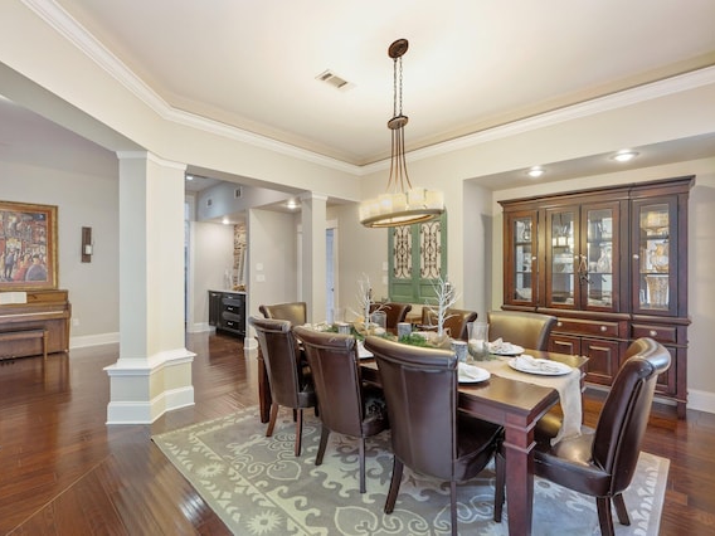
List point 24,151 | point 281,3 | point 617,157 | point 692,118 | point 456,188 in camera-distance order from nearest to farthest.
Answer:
point 281,3, point 692,118, point 617,157, point 456,188, point 24,151

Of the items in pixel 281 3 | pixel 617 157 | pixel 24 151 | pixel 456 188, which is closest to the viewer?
pixel 281 3

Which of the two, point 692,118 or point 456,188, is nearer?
point 692,118

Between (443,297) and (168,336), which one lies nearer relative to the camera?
(443,297)

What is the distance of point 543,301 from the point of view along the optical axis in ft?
13.1

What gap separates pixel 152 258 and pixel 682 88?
183 inches

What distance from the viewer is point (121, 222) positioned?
10.4 ft

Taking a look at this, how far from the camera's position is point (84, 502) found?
2.05 m

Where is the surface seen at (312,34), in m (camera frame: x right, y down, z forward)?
(-0.31, -1.62, 2.52)

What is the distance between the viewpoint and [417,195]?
2.60 meters

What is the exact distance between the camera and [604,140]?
3263 millimetres

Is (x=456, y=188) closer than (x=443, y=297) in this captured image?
No

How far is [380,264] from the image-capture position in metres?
5.24

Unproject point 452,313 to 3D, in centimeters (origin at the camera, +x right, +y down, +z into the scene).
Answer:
(86, 41, 328)

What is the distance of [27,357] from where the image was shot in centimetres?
523

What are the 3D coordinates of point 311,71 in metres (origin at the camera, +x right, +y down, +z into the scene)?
(-0.37, -1.61, 2.96)

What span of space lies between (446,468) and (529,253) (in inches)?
122

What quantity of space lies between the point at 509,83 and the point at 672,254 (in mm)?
2116

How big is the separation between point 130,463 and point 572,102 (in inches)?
183

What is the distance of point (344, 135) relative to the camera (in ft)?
14.2

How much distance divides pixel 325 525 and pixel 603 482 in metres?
1.33

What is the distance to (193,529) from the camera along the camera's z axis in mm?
1856

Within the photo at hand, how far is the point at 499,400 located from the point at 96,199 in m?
7.04
